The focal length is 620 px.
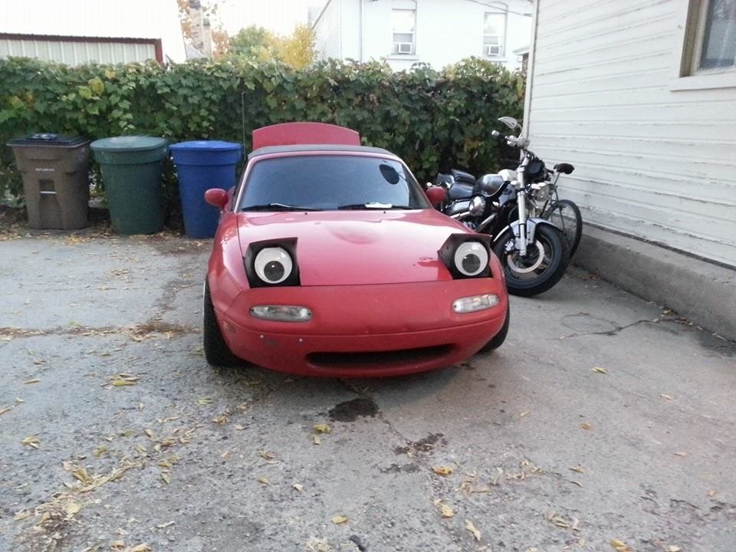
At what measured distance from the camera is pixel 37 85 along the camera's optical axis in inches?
324

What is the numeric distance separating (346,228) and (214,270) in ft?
2.78

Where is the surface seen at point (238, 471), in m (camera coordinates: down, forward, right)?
(0.90, 2.84, -0.59)

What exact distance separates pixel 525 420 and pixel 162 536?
6.32 ft

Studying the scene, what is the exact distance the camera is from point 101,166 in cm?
796

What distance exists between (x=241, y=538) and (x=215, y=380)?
4.98 feet

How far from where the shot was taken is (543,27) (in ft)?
26.7

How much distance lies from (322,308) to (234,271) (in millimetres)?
598

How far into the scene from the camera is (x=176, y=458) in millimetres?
2930

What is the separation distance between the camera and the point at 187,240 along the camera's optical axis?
817cm

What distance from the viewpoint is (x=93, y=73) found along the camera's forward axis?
27.4ft

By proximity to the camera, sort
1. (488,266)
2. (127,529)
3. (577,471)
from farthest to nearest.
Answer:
(488,266) > (577,471) > (127,529)

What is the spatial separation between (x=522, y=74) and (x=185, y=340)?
7097 millimetres

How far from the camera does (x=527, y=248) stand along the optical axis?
5.87 m

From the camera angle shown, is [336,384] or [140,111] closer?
[336,384]

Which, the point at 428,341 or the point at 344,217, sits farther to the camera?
the point at 344,217

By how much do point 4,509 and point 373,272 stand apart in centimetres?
199

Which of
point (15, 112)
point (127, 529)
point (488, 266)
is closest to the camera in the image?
point (127, 529)

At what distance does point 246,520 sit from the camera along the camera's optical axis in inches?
98.3

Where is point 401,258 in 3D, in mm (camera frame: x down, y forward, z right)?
(-98, 3527, 190)

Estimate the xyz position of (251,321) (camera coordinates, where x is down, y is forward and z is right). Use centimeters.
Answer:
(24, 321, -61)

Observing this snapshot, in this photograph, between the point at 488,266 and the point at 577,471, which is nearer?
the point at 577,471

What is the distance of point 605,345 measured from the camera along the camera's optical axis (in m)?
4.60
